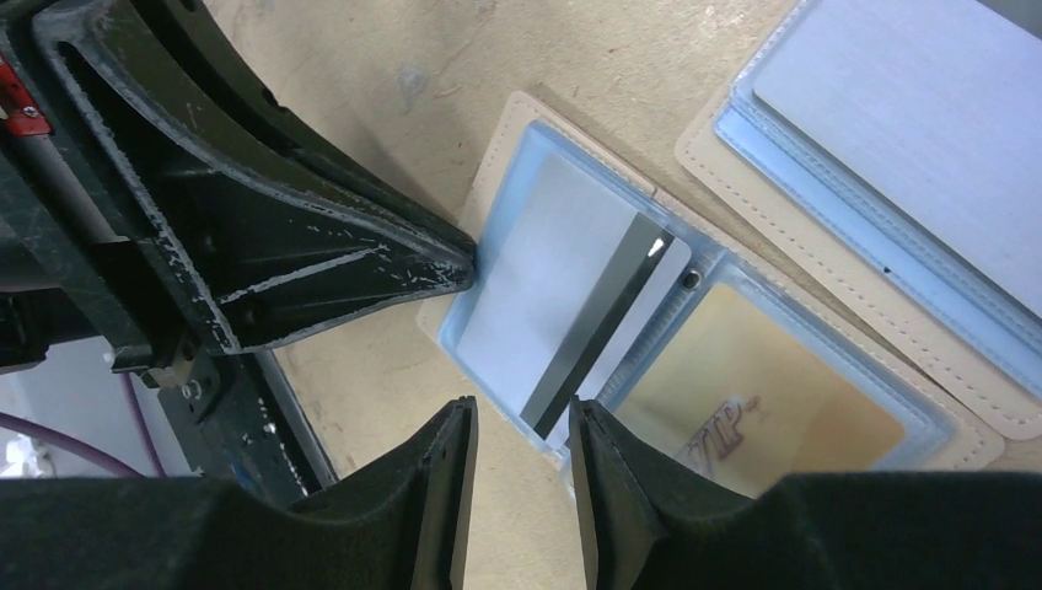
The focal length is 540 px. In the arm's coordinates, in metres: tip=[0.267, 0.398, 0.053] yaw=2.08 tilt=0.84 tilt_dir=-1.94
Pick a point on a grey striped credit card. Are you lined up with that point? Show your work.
Grey striped credit card: at (541, 289)
Spot straight below the gripper: (598, 392)
Error right in the picture ≈ -0.021 m
Error up in the picture ≈ 0.034 m
Picture right, in the arm's axes = (cos(yaw), sin(yaw)) = (cos(2.08), sin(2.08)) = (-0.487, 0.873)
Picture up, in the arm's axes = (-sin(yaw), cos(yaw)) = (-0.873, -0.487)
Move = error right × picture right + error up × picture up = -0.021 × (-0.487, 0.873) + 0.034 × (-0.873, -0.487) = (-0.019, -0.035) m
Goal = tip + move = (0.267, 0.398) + (-0.019, -0.035) = (0.248, 0.363) m
Length of the move = √((-0.019)² + (-0.035)²) = 0.040 m
Lined up (within 0.02 m)? 0.040 ≥ 0.02, so no
